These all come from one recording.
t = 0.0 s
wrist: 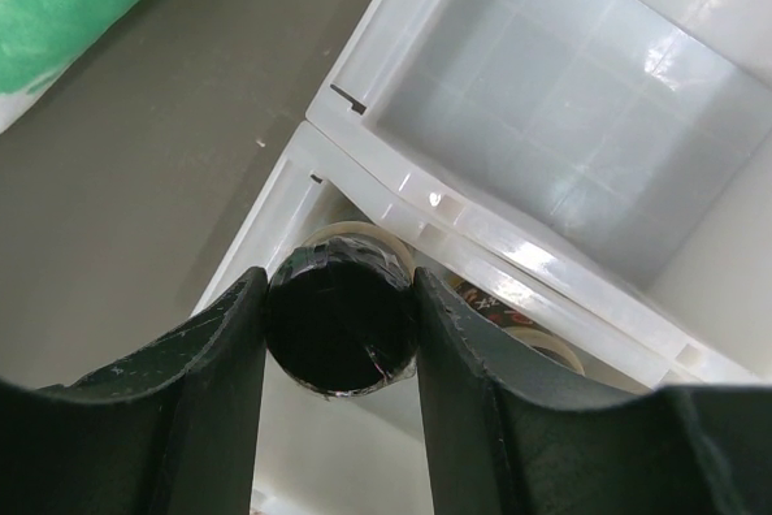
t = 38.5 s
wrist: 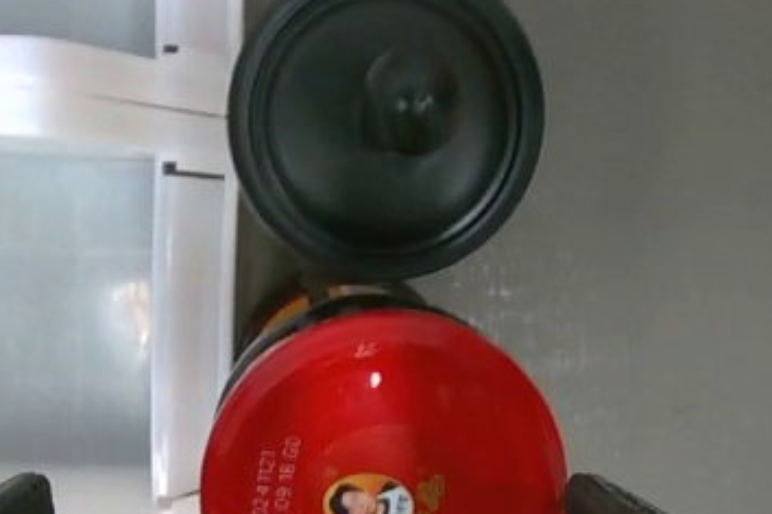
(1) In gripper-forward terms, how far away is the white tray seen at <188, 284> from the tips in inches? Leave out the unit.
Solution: 3.6
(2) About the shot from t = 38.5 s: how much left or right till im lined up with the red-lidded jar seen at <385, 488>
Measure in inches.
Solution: right 0.5
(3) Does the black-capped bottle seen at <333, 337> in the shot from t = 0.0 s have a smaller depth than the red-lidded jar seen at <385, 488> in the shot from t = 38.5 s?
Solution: yes
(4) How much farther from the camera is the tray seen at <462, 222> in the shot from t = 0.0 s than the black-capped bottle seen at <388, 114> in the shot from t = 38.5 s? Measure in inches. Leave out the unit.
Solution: 0.9
